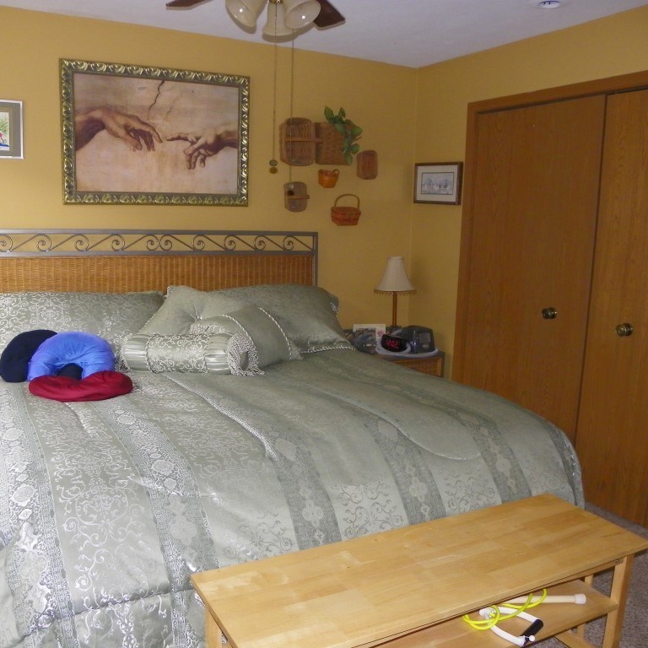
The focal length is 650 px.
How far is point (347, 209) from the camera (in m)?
4.048
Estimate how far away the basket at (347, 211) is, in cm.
410.3
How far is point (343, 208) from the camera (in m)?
4.048
